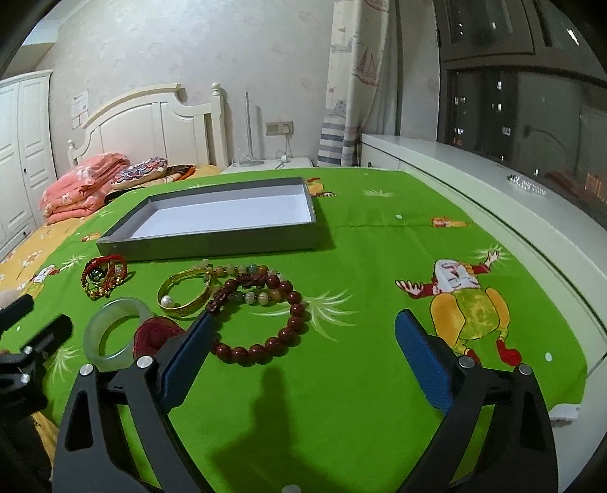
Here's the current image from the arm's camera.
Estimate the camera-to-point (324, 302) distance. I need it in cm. 19.0
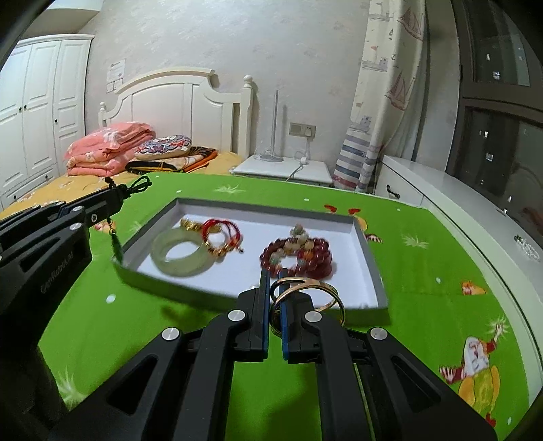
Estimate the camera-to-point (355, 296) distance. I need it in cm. 21.1
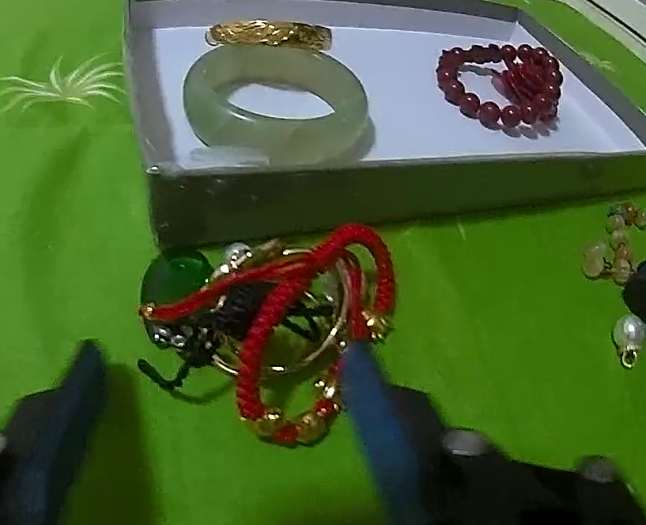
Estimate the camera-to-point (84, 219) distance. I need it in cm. 15.3
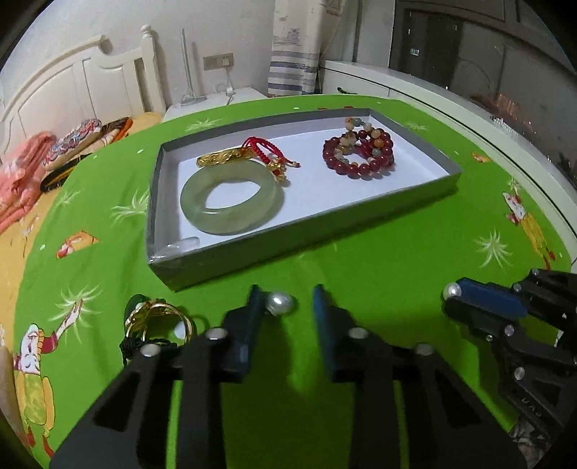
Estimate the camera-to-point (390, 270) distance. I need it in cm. 14.3
